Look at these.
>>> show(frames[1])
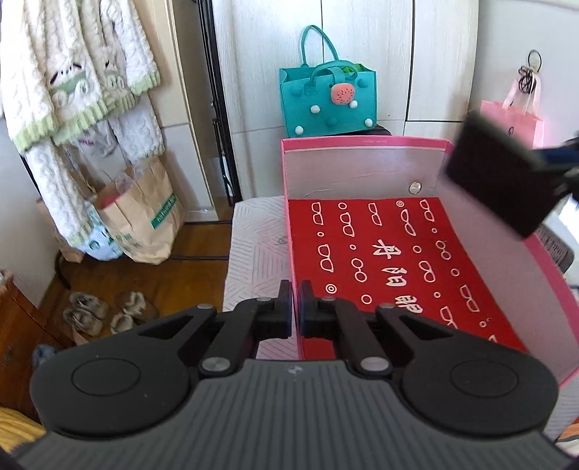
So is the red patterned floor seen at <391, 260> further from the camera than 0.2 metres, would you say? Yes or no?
Yes.
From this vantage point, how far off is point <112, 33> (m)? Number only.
0.548
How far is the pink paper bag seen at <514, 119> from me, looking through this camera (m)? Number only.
0.659
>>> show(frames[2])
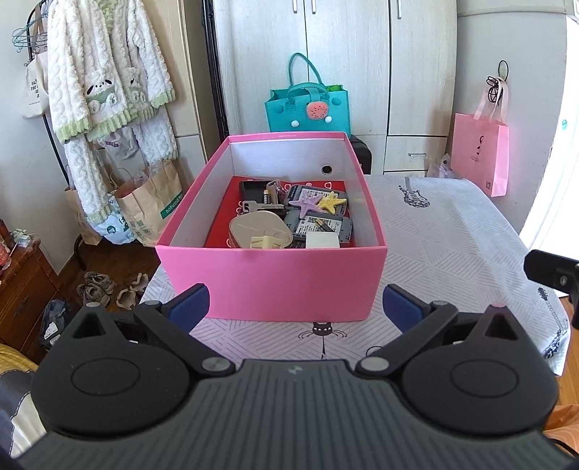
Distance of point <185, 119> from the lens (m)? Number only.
1.164
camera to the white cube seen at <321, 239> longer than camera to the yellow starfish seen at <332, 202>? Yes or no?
No.
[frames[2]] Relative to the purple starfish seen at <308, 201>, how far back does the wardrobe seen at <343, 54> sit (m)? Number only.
0.526
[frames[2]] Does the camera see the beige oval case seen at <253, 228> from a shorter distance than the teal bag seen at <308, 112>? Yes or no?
Yes.
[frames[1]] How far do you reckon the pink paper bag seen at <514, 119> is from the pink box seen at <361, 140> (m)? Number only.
0.840
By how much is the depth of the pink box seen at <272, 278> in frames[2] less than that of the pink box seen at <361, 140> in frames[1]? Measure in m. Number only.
0.051
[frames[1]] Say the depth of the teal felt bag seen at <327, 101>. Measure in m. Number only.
0.735
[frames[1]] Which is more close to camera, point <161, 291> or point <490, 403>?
point <490, 403>
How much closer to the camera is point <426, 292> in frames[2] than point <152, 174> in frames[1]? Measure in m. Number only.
0.600
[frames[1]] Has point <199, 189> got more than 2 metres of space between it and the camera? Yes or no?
No.
